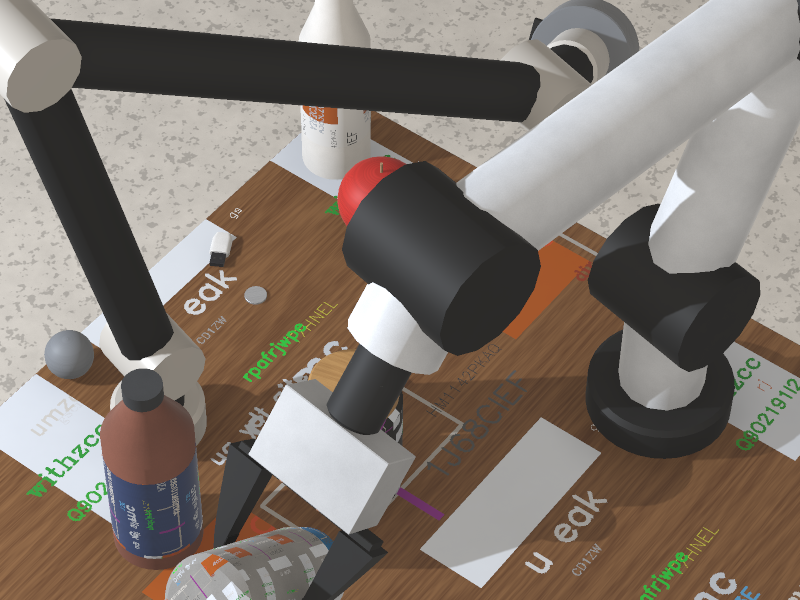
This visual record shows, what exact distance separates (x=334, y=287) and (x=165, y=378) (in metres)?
0.24

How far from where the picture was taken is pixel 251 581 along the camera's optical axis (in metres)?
1.69

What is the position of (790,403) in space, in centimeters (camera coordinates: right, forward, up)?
(31.5, 204.0, -8.3)

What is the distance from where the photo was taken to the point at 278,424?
5.628 ft

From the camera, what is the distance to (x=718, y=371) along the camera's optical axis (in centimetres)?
201.6

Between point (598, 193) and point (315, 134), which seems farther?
point (315, 134)

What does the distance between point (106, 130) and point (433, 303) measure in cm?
162.0

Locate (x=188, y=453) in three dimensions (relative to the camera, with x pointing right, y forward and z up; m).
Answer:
(-0.155, 1.850, -0.112)

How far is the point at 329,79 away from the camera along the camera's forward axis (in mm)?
1744

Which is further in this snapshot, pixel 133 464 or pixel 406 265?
pixel 133 464

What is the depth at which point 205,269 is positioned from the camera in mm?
2128

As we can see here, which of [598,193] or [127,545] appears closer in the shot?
[598,193]

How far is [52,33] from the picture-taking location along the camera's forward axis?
1.61 meters

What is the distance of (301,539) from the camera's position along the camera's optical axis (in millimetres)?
1773

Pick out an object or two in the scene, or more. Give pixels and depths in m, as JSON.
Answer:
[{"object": "bottle", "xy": [151, 474], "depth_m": 1.838}, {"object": "coin", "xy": [255, 295], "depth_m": 2.107}]

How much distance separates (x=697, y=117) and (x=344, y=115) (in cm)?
48.8

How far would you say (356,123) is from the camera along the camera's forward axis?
2151mm

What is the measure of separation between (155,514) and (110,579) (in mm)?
82
